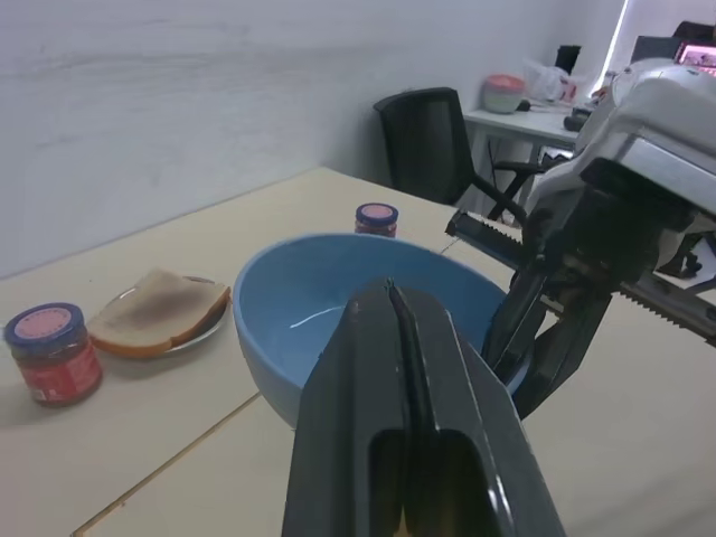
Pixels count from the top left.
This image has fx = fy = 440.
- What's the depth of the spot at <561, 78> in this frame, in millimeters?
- About 1450 millimeters from the camera.
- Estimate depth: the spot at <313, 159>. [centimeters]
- I'd estimate 89.1 centimeters.
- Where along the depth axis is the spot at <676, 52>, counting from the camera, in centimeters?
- Somewhere near 118.1 centimeters.
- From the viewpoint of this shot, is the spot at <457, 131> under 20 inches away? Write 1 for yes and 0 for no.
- 0
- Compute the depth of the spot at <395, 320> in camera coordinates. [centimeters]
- Its depth is about 7.4 centimeters.
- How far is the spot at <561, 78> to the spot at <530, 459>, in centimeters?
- I'd say 167.4 centimeters.
